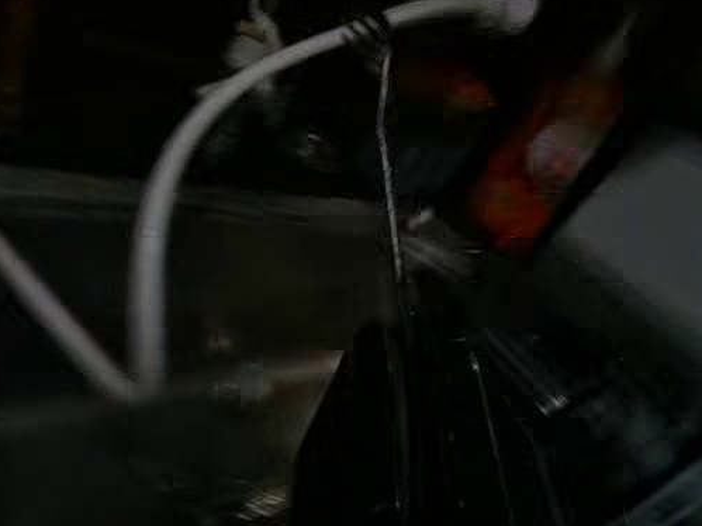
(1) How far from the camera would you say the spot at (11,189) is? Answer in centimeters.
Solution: 35.8cm
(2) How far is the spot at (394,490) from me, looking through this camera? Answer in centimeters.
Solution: 6.9cm
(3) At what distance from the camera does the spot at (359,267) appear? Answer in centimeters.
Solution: 61.2cm
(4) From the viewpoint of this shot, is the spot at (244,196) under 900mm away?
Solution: yes
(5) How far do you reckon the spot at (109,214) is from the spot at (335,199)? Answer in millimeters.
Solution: 239mm
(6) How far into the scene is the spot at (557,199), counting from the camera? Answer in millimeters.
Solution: 623mm
